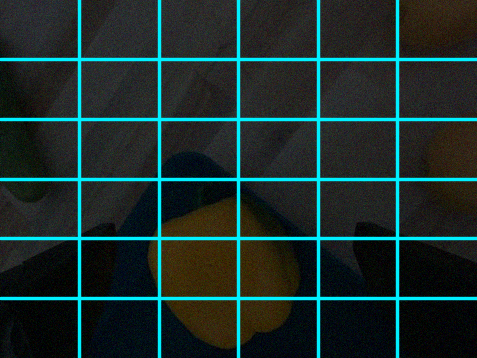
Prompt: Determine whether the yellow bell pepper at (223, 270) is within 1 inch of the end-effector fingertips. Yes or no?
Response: no

